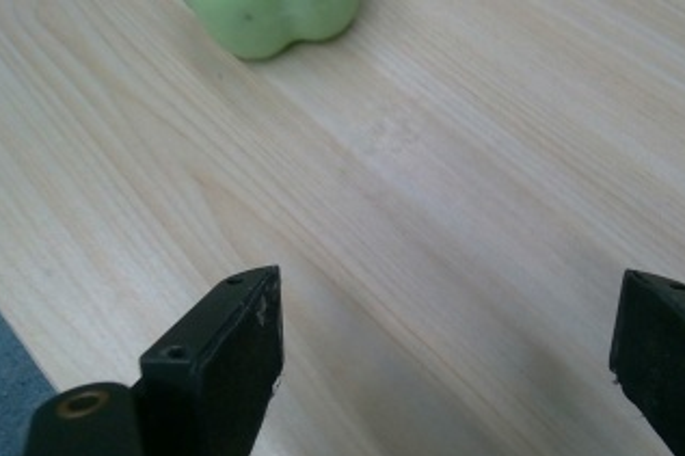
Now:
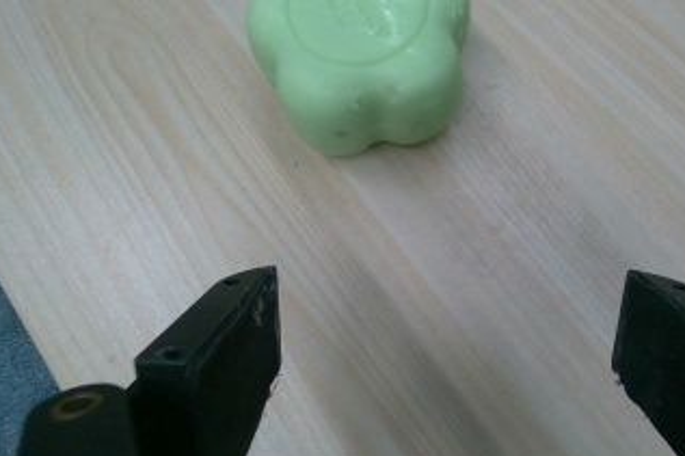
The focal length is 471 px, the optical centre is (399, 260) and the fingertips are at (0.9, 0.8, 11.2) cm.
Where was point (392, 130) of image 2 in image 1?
[300, 16]
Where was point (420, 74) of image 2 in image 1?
out of view
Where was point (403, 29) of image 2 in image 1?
out of view
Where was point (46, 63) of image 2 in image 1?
out of view
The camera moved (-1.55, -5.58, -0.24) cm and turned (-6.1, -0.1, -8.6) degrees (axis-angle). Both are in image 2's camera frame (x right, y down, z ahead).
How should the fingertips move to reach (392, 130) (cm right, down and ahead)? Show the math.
In image 1: (300, 16)
Lens distortion: small
Corrected for the turn = (300, 16) rotated by (6.1, 0.1, 8.6) degrees = (338, -65)
Parallax in y = -65 - 130 = -195 px
Pixels from centre = -65 - 260 = -325 px
Depth = (focal length · move down - pixels from centre · move ahead) / parallax = (471 · (-5.58) - (-325) · (-0.24)) / (-195) = (-2628.18 - 78) / (-195) = -2706.18 / (-195) = 13.9 cm
Right of the camera = (x - centre x) · depth / focal length = (392 - 399) · 13.9 / 471 = -0.2 cm
Down from the camera = (y - centre y) · depth / focal length = (130 - 260) · 13.9 / 471 = -3.8 cm
Offset = (right, down, depth) - fingertips = (-0.2, -3.8, 13.9) - (0.9, 0.8, 11.2) = (-1.1, -4.6, 2.7) cm
Between the fingers? no
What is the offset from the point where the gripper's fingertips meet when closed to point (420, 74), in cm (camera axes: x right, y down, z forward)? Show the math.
In image 1: out of view, so can't triangulate
Estimated depth ≈ 12.2 cm
Right of the camera = (x - centre x) · depth / focal length = (420 - 399) · 12.2 / 471 = 0.5 cm
Down from the camera = (y - centre y) · depth / focal length = (74 - 260) · 12.2 / 471 = -4.8 cm
Offset = (right, down, depth) - fingertips = (0.5, -4.8, 12.2) - (0.9, 0.8, 11.2) = (-0.4, -5.6, 1.0) cm
Between the fingers? no
